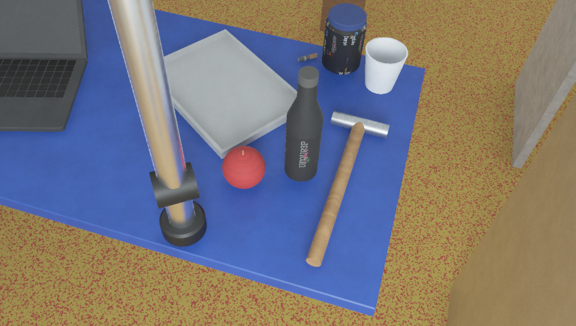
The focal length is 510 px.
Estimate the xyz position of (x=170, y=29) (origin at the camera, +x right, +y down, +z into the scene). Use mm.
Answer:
(-269, -306, 1181)

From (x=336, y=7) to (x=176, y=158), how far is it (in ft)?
1.728

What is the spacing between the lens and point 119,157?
37.16 inches

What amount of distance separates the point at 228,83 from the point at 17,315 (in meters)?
1.188

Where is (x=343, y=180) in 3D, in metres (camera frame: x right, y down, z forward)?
(0.096, 0.030, 0.897)

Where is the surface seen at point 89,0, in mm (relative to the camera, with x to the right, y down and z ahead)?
(-479, -392, 1241)

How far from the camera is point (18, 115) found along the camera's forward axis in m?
0.984

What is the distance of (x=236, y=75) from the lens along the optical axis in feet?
3.565

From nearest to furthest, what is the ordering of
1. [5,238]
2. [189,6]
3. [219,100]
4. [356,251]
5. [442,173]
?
[356,251]
[219,100]
[5,238]
[442,173]
[189,6]

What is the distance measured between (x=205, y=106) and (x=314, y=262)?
404 mm

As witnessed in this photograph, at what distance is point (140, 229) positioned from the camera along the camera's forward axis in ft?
2.791

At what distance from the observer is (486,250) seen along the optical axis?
1459mm

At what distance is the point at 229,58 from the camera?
112.0 centimetres

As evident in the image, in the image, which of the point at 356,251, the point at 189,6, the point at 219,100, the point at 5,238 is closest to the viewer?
the point at 356,251

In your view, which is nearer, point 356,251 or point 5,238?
point 356,251

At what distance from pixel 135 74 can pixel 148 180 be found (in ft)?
1.226

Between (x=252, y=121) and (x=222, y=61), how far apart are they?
0.620 feet

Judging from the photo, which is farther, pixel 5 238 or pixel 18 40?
pixel 5 238

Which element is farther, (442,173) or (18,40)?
(442,173)

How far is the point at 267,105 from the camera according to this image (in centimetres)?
103.4

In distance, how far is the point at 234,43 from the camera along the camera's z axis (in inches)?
45.14

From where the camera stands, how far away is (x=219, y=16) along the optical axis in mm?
2728

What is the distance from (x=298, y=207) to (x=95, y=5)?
74.0cm
